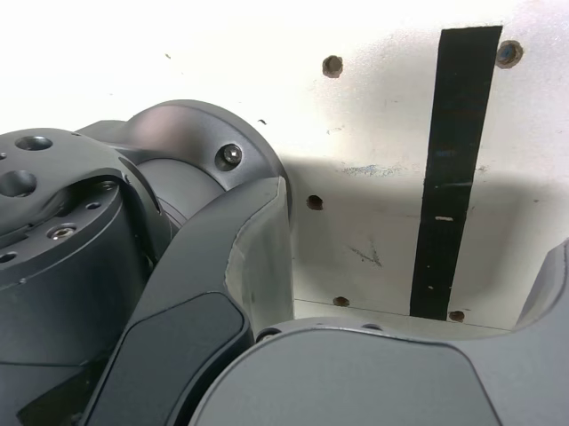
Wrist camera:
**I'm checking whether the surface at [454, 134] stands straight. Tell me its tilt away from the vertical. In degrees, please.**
89

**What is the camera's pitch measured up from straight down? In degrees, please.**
36

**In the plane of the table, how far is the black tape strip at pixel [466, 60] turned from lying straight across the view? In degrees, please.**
84

